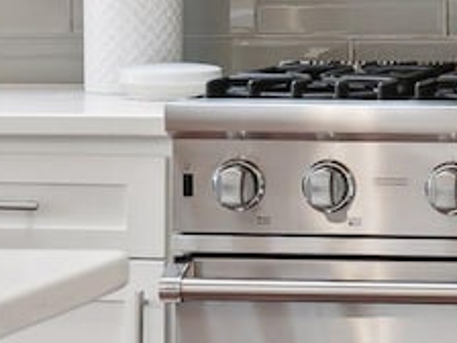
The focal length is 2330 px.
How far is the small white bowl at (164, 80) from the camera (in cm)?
366.6
